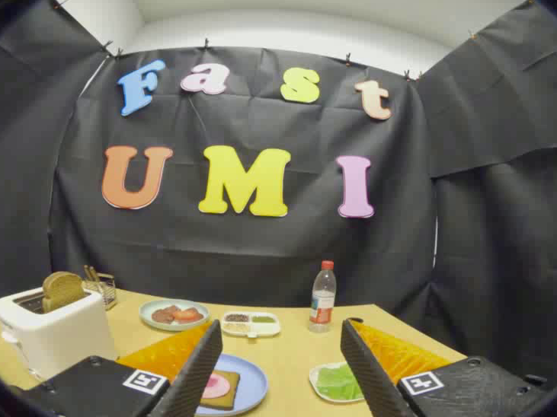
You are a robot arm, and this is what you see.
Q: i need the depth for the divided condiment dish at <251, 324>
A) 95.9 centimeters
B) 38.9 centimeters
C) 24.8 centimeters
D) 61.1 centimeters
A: D)
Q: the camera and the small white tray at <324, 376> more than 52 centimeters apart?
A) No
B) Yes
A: A)
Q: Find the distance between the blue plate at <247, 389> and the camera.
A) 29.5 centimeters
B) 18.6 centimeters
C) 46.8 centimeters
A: A)
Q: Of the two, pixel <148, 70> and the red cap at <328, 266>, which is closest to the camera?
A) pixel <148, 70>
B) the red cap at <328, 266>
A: B)
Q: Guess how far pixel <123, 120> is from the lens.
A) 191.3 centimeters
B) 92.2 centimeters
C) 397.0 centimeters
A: B)
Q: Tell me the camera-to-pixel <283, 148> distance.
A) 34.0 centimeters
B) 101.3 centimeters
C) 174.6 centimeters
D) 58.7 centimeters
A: B)
